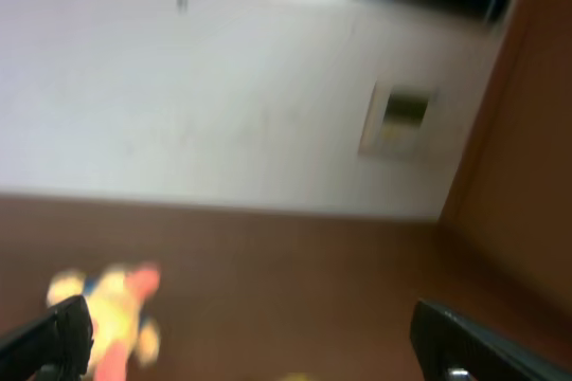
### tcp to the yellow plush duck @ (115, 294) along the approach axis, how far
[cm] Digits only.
16.9

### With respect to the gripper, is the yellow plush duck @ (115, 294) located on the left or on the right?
left

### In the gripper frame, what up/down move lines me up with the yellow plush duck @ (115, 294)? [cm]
14.4 down

